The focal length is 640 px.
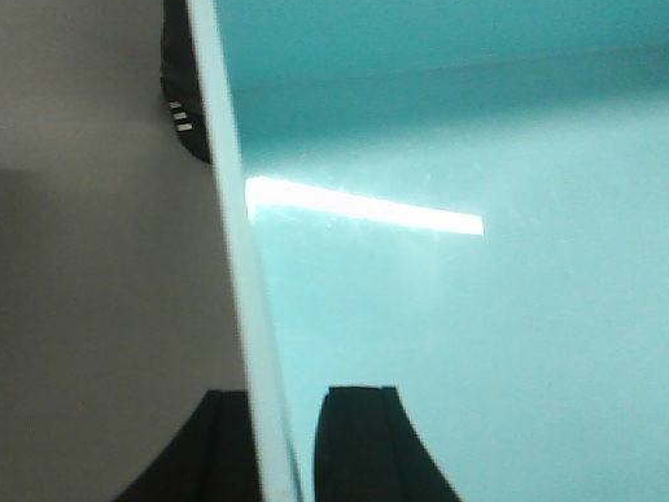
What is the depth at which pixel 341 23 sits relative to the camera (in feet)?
0.758

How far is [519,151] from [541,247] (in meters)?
0.048

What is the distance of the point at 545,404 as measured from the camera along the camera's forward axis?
0.659 ft

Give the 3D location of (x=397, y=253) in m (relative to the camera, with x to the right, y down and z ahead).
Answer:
(0.021, 0.001, 0.214)

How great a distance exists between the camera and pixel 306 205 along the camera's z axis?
22.3 centimetres

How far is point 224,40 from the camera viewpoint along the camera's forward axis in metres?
0.224

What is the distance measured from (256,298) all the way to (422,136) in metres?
0.151

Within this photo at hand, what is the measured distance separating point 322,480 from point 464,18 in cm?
22.3

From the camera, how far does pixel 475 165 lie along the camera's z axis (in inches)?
9.49

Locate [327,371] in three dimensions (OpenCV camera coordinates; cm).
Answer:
(-0.2, 3.7, 19.5)

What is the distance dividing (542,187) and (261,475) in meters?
0.183

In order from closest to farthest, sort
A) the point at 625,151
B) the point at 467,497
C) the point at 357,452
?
1. the point at 357,452
2. the point at 467,497
3. the point at 625,151

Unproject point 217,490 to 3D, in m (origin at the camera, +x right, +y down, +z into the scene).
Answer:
(-0.015, 0.031, 0.082)

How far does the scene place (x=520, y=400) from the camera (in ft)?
0.654

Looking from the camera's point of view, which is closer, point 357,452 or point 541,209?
point 357,452

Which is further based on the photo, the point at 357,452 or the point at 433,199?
the point at 433,199

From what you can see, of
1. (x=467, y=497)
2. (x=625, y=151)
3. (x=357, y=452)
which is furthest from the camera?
(x=625, y=151)

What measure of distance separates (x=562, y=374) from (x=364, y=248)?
72 millimetres

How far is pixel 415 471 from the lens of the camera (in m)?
0.085

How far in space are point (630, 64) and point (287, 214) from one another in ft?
0.805

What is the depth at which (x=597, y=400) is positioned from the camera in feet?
0.672

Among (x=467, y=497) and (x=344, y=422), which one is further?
(x=467, y=497)

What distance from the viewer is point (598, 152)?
0.886 ft
